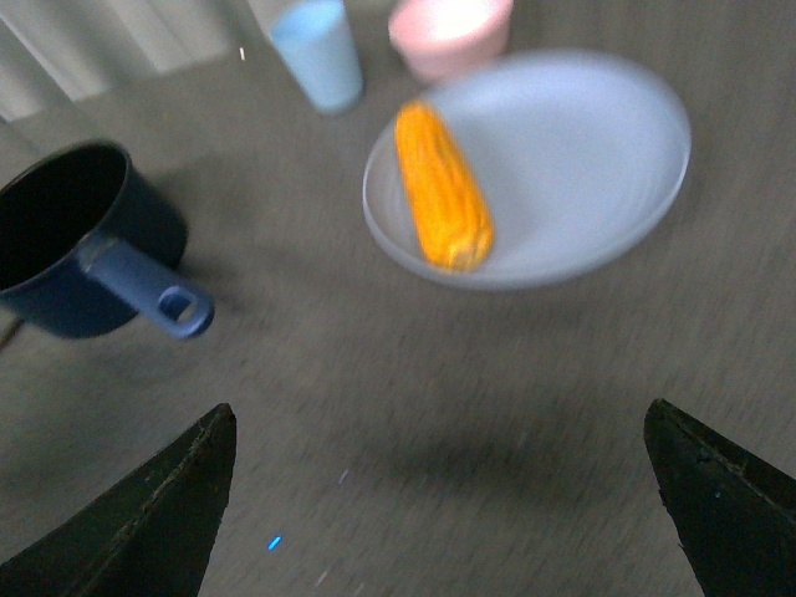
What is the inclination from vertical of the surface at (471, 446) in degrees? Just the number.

90

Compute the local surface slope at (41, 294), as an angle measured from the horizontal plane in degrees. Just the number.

87

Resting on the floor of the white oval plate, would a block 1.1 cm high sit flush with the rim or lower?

Yes

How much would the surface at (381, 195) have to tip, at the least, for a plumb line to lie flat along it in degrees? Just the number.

57

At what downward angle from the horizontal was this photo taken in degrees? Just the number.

51

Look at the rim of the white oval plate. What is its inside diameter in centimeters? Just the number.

20.9

